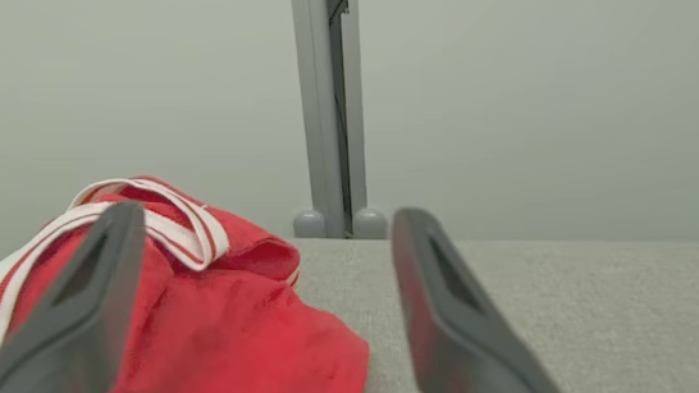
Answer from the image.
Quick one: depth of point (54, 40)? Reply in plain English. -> From the lens, point (54, 40) is about 66.9 cm away.
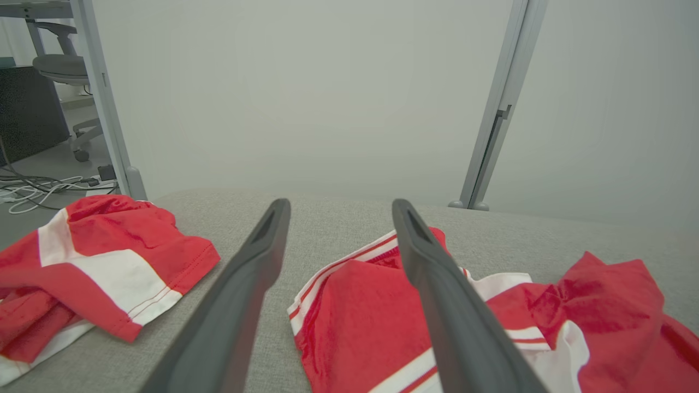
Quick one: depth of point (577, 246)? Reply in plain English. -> From the lens, point (577, 246) is about 34.4 cm away.
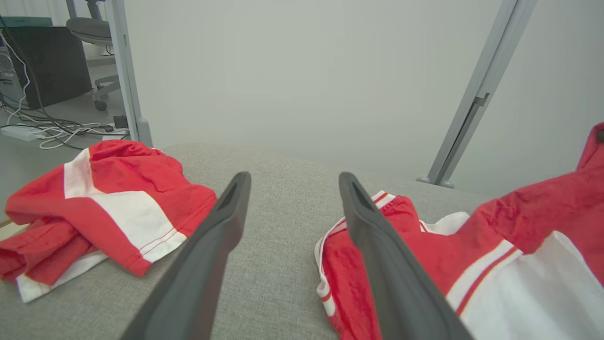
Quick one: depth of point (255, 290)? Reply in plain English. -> From the lens, point (255, 290) is about 19.1 cm away.
